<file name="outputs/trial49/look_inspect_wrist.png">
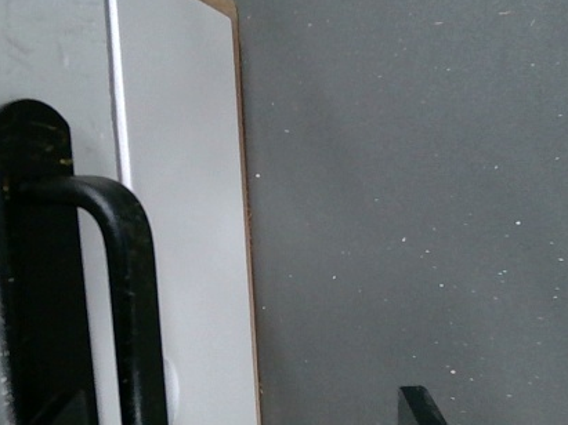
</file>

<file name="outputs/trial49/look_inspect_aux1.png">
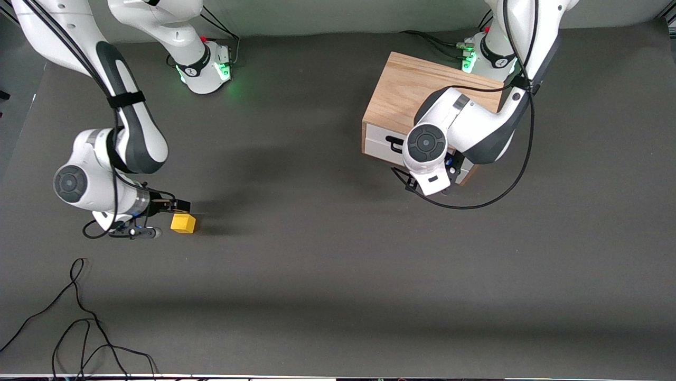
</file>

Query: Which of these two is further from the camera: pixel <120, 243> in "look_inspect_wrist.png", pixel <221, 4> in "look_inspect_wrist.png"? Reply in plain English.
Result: Between pixel <221, 4> in "look_inspect_wrist.png" and pixel <120, 243> in "look_inspect_wrist.png", the one that lies farther from the camera is pixel <221, 4> in "look_inspect_wrist.png".
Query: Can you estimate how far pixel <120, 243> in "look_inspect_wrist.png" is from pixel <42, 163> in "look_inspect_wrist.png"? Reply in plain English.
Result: A string stretched from pixel <42, 163> in "look_inspect_wrist.png" to pixel <120, 243> in "look_inspect_wrist.png" would measure 3.6 centimetres.
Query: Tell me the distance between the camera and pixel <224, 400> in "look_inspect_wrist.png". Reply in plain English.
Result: From the look of it, pixel <224, 400> in "look_inspect_wrist.png" is 26.1 centimetres from the camera.
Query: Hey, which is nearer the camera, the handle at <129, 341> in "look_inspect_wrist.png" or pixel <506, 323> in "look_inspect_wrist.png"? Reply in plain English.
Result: Between the handle at <129, 341> in "look_inspect_wrist.png" and pixel <506, 323> in "look_inspect_wrist.png", the lens is nearest to the handle at <129, 341> in "look_inspect_wrist.png".
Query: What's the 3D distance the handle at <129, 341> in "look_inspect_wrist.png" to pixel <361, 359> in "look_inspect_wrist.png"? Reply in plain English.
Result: In the real scene, the handle at <129, 341> in "look_inspect_wrist.png" and pixel <361, 359> in "look_inspect_wrist.png" are separated by 18.1 centimetres, point to point.
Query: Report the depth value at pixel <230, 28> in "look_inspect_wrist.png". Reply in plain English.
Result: Pixel <230, 28> in "look_inspect_wrist.png" appears at a camera distance of 27.9 centimetres.
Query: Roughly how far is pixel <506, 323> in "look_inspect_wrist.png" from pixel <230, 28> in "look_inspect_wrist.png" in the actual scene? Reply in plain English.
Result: From pixel <506, 323> in "look_inspect_wrist.png" to pixel <230, 28> in "look_inspect_wrist.png" it is 20.5 centimetres.
